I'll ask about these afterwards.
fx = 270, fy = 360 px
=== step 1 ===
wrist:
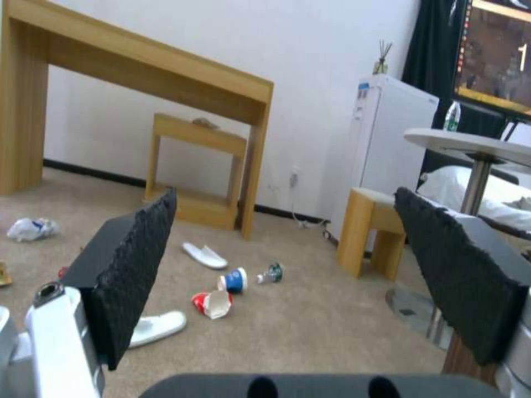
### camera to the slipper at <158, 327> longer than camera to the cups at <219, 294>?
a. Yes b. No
b

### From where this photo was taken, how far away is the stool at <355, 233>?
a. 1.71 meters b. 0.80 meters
a

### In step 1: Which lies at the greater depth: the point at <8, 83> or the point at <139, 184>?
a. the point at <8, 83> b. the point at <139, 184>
b

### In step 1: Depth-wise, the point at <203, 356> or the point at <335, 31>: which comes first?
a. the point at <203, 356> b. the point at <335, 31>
a

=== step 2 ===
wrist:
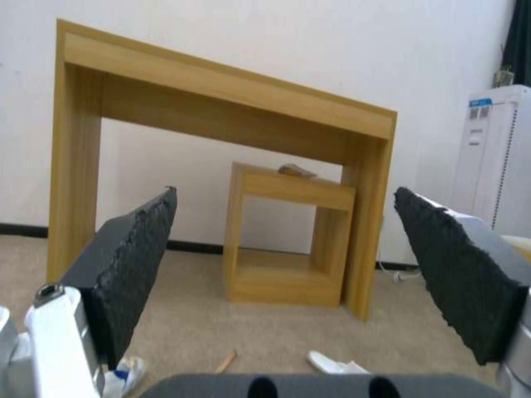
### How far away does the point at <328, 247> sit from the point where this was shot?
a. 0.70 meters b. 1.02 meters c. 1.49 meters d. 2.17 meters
c

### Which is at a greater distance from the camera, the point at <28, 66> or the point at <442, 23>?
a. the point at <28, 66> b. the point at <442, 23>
b

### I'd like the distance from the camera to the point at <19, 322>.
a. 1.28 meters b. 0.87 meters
b

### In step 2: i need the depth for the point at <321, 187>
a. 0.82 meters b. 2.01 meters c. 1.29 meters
c

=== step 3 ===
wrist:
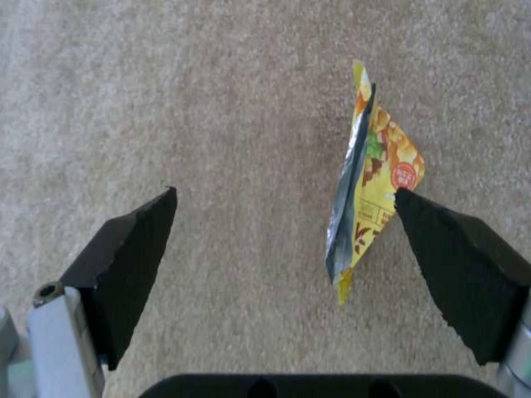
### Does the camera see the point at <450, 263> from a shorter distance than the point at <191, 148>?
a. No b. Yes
b

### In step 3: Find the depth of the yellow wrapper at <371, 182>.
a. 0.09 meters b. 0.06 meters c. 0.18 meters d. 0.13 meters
c

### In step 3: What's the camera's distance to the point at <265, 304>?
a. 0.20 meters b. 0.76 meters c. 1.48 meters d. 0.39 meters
a

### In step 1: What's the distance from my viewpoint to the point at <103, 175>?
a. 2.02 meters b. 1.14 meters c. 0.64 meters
a

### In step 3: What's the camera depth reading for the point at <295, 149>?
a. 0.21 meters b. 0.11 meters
a

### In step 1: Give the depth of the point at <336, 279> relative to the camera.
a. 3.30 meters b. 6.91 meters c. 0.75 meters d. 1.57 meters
d

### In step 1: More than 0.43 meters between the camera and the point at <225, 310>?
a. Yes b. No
a

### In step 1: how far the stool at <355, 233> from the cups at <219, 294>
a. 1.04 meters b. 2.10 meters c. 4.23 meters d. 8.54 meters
a

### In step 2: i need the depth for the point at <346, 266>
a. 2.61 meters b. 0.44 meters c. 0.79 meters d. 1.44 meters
d

